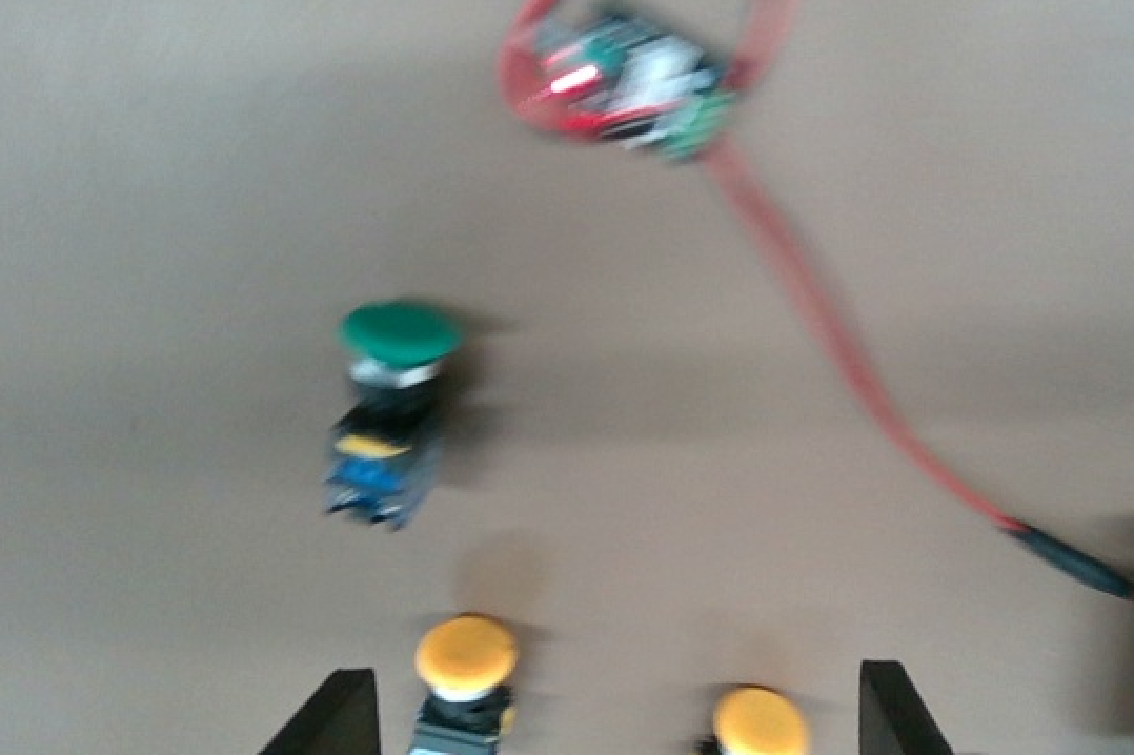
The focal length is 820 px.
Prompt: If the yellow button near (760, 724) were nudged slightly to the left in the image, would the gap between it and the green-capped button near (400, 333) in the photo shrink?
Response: yes

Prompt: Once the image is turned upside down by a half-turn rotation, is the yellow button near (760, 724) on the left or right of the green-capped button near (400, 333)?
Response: left

